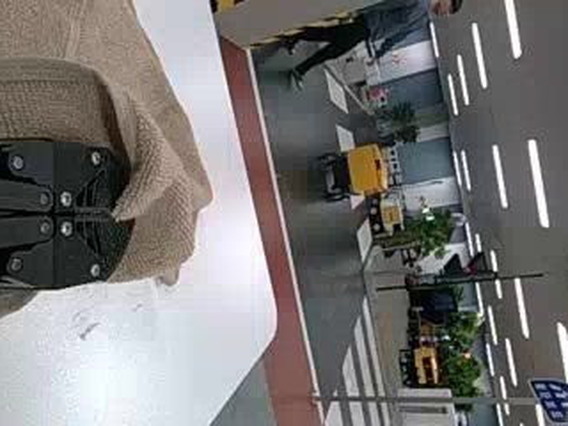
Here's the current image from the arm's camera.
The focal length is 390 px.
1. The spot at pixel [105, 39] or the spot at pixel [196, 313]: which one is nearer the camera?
Comparing the spot at pixel [105, 39] and the spot at pixel [196, 313], the smaller distance from the camera belongs to the spot at pixel [105, 39].
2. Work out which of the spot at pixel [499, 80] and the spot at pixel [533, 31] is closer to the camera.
Of the spot at pixel [499, 80] and the spot at pixel [533, 31], the shallower in depth is the spot at pixel [533, 31].
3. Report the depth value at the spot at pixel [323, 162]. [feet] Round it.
The range from the camera to the spot at pixel [323, 162] is 16 ft.
